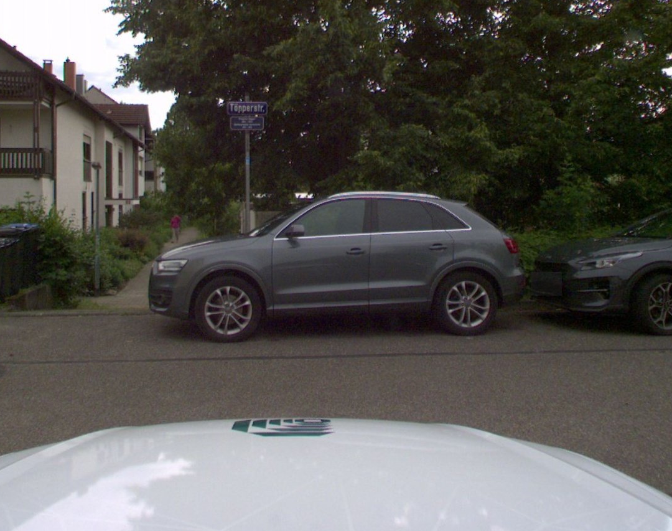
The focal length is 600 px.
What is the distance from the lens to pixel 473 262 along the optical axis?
6.85 metres

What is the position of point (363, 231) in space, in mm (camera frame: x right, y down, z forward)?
(265, -375, 6612)

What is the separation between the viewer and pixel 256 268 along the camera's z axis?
640 centimetres

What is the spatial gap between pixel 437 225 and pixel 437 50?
6.77 m

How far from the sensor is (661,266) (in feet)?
22.8

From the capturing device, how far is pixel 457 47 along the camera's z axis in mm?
11363

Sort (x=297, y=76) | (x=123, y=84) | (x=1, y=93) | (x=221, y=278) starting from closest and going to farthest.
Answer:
(x=221, y=278), (x=297, y=76), (x=123, y=84), (x=1, y=93)

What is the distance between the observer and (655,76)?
35.5ft

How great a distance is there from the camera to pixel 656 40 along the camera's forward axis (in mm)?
11634

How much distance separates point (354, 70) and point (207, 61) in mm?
2816

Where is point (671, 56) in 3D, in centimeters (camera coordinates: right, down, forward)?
(574, -362, 1077)

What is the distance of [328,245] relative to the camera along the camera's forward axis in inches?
259

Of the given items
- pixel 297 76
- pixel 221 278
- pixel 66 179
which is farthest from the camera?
pixel 66 179

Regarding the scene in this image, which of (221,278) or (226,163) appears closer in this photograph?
(221,278)

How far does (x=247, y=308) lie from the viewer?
645 cm

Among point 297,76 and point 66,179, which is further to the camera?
point 66,179

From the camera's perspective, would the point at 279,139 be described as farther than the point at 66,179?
No

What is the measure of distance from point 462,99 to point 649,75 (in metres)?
3.20

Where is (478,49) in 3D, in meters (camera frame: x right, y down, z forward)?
(3.10, -4.77, 13.35)

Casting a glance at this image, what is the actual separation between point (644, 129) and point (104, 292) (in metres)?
14.1

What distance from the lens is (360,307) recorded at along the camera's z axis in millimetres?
6678

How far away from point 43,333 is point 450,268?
4.67m

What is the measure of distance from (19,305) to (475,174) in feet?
26.2
